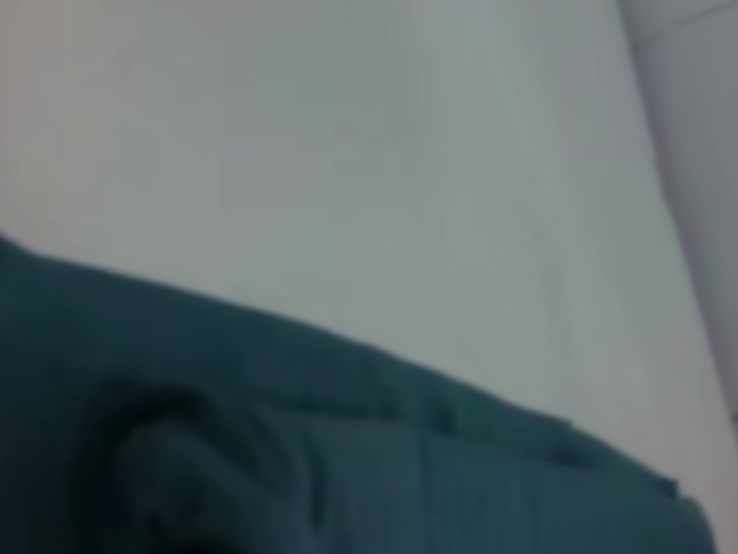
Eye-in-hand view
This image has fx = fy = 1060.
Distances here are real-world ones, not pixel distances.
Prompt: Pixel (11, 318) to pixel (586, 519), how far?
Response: 29.1 cm

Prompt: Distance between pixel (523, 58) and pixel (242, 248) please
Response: 40.7 cm

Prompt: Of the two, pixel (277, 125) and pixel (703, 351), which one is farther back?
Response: Pixel (703, 351)

